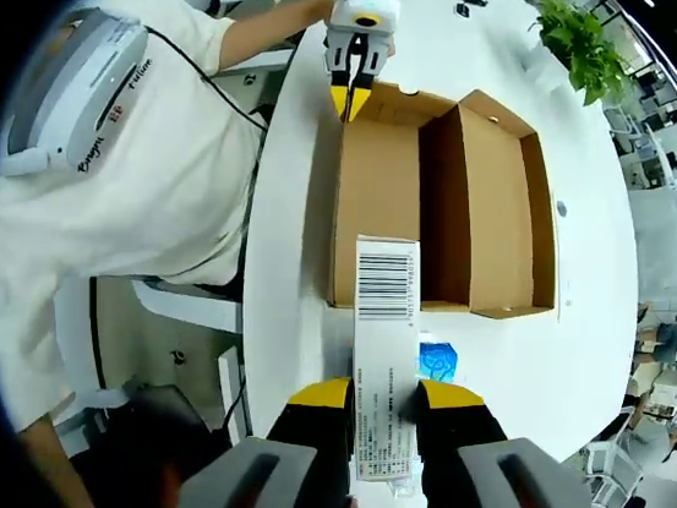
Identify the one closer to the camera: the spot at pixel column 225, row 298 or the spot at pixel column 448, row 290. spot at pixel column 448, row 290
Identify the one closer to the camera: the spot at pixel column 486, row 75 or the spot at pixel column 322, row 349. spot at pixel column 322, row 349
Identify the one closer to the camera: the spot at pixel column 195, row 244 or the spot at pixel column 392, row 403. spot at pixel column 392, row 403
